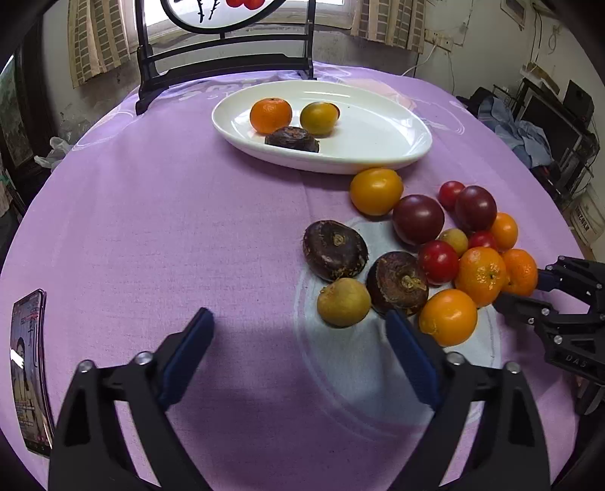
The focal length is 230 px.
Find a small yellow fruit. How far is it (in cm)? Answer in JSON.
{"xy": [343, 302], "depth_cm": 11.5}
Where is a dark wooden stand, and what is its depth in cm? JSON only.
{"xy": [223, 64], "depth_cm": 34.8}
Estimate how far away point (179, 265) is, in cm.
14.4
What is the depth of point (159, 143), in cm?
23.2
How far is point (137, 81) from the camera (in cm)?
69.9
